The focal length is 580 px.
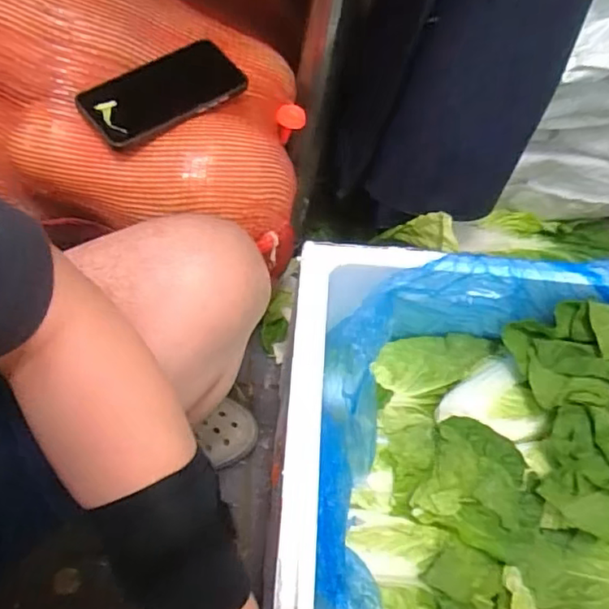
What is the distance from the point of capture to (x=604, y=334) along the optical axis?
26.07 inches

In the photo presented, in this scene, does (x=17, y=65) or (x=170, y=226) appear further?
(x=17, y=65)

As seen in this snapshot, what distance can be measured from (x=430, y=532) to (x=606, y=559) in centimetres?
19.3

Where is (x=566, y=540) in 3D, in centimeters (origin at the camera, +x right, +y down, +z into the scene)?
(28.1, 25.6, 65.9)

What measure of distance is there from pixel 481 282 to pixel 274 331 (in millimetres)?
357

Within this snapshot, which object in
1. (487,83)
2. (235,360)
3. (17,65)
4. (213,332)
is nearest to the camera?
(213,332)

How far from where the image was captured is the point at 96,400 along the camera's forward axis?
1.009 feet

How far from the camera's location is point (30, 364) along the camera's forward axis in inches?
11.90

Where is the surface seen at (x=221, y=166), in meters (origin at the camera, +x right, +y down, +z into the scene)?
(-0.083, -0.135, 0.567)

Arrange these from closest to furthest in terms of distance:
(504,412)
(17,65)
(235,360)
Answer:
(235,360), (17,65), (504,412)

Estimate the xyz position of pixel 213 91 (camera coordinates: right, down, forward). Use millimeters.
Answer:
(-93, -214, 578)

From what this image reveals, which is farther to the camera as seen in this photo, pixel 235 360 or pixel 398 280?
pixel 398 280

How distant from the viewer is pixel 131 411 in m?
0.311

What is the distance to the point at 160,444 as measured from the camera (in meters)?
0.318

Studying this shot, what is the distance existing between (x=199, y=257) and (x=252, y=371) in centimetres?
52.0

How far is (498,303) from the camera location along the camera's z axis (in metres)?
0.663

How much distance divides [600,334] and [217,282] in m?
0.474

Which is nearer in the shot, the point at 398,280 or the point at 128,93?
the point at 128,93

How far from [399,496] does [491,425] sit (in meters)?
0.141

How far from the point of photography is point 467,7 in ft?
1.811

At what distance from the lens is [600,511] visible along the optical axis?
23.71 inches

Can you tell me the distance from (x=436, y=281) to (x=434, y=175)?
0.475ft

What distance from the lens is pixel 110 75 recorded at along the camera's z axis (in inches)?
22.35
